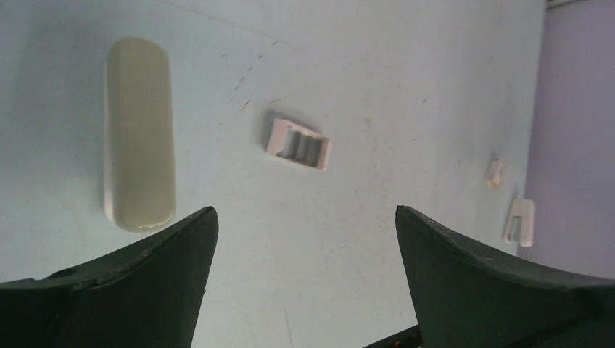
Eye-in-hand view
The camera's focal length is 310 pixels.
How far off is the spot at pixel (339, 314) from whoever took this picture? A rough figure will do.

The z-distance from the camera to the spot at pixel (339, 314) is 34 cm.

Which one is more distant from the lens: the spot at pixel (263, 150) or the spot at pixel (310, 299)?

Depth comparison of the spot at pixel (263, 150) and the spot at pixel (310, 299): the farther is the spot at pixel (310, 299).

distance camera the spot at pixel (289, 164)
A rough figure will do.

The depth of the spot at pixel (289, 164) is 28 cm.

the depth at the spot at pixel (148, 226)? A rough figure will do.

The depth of the spot at pixel (148, 226) is 16 cm.

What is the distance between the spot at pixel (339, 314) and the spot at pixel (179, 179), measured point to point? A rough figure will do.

The actual distance between the spot at pixel (339, 314) and the spot at pixel (179, 179) is close to 23 cm.

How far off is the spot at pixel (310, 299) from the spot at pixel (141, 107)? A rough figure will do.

The straight-line distance between the spot at pixel (141, 107) and the spot at pixel (310, 299) is 24 cm.

